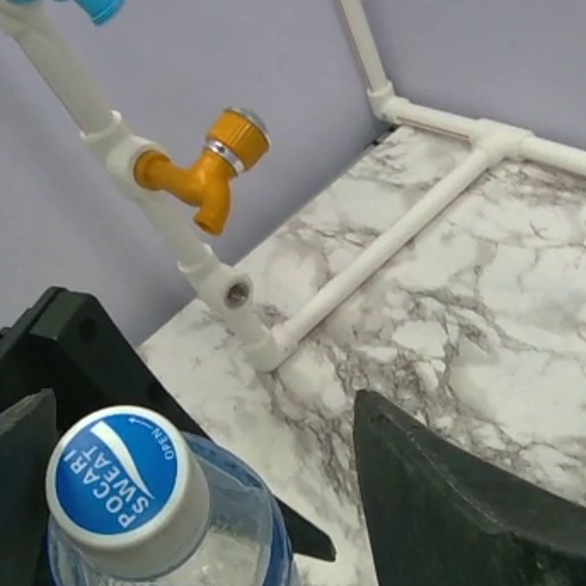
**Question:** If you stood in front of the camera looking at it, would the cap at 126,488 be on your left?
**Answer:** No

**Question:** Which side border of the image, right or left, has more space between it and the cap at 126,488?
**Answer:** Right

